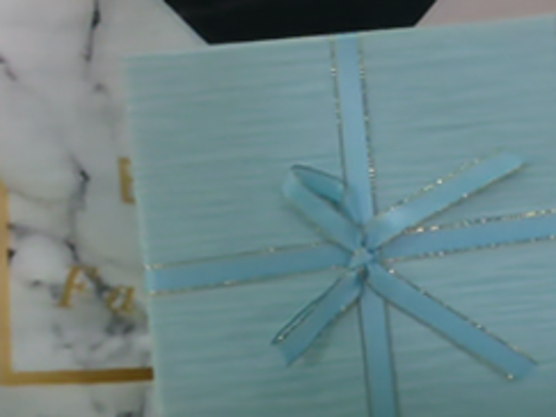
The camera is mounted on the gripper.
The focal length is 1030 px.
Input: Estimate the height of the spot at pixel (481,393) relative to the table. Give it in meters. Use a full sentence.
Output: Relative to the table, the height of the spot at pixel (481,393) is 0.070 m.
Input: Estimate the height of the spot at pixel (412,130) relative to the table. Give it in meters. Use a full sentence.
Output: The spot at pixel (412,130) is 0.068 m above the table.
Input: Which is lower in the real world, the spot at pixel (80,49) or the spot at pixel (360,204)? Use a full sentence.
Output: The one that's lower is the spot at pixel (80,49).
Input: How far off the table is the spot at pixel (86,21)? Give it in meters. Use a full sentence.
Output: The spot at pixel (86,21) is 0.000 m above the table.
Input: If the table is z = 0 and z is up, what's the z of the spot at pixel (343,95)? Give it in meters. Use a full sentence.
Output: Relative to the table, the height of the spot at pixel (343,95) is 0.068 m.
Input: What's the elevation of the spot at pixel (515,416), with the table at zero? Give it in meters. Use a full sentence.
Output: The spot at pixel (515,416) is 0.071 m above the table.
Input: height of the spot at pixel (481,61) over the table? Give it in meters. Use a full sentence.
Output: Measured up from the table, the spot at pixel (481,61) is at 0.068 m.
